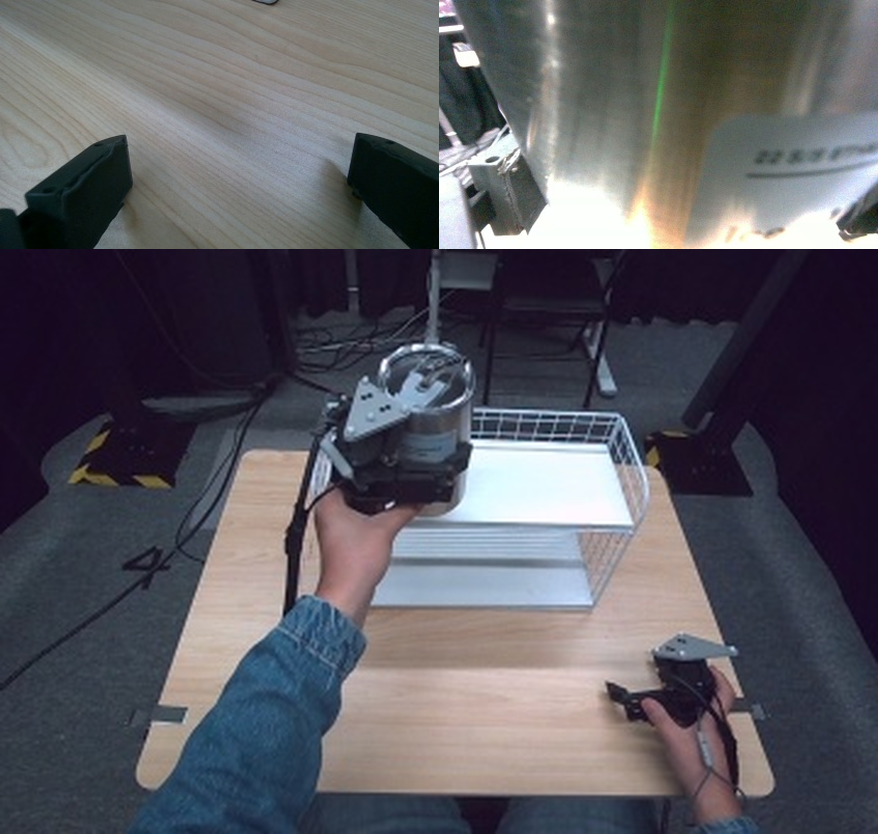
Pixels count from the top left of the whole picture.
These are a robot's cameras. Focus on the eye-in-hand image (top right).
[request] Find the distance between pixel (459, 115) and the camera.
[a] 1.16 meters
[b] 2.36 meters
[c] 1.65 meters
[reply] [c]
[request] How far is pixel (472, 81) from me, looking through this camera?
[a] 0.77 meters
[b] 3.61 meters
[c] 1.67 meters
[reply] [c]
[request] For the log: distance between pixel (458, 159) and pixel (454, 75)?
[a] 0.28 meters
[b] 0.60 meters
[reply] [b]
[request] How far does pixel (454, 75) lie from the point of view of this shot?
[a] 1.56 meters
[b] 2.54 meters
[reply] [a]
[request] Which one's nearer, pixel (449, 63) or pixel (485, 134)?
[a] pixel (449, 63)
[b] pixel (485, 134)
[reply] [a]
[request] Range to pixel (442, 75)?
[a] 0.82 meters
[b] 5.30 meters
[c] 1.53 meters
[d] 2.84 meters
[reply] [c]
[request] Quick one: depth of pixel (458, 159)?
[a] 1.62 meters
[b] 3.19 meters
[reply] [a]
